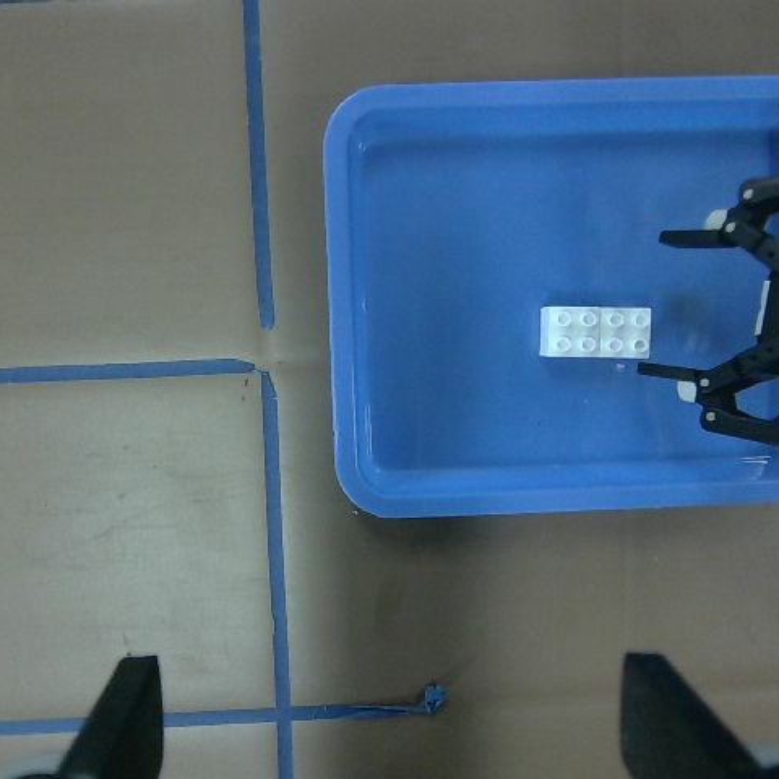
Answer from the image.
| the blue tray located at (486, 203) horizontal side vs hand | right |
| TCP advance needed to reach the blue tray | 35 centimeters |
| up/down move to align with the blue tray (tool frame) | up 14 centimeters |
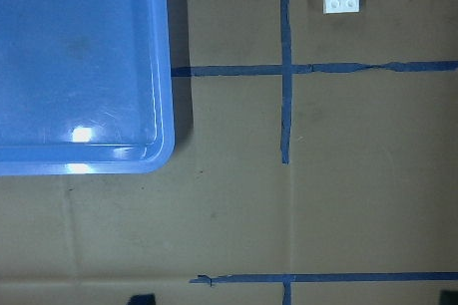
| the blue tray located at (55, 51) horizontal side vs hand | left |
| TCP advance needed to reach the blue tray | 33 centimeters |
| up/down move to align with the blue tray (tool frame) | up 11 centimeters |
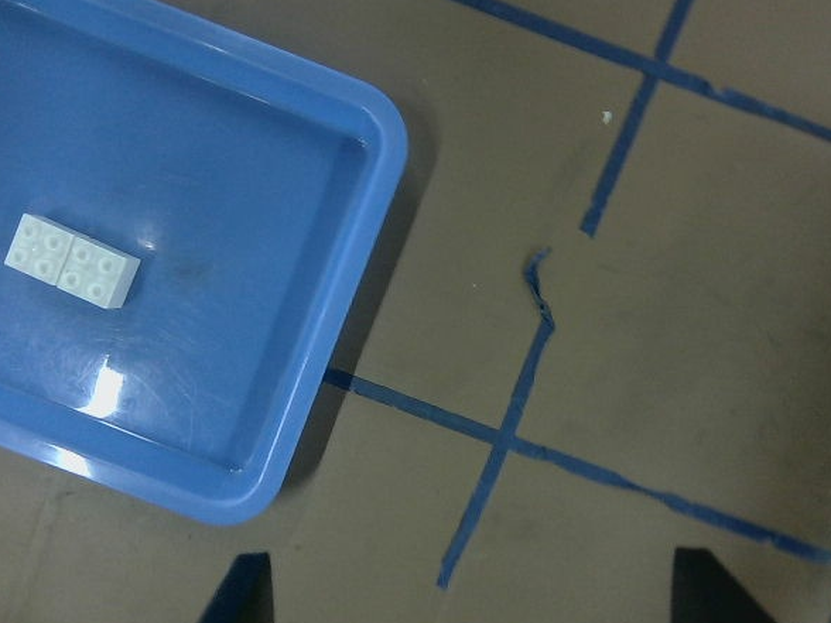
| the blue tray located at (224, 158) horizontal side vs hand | left |
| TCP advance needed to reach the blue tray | 25 centimeters |
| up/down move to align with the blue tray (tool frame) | up 13 centimeters |
